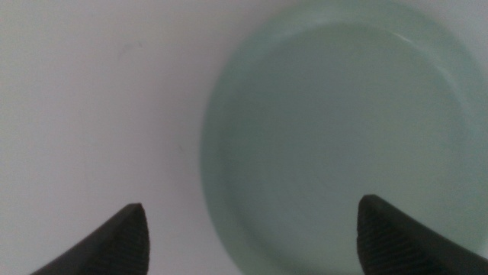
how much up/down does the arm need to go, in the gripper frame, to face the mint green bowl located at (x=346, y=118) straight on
Up 0.3 cm.
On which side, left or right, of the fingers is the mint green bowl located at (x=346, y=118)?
Right.
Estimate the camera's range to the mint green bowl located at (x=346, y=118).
Approximately 21.3 cm.
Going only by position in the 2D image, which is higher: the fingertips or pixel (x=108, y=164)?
Pixel (x=108, y=164).
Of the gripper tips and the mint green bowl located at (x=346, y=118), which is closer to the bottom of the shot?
The gripper tips.
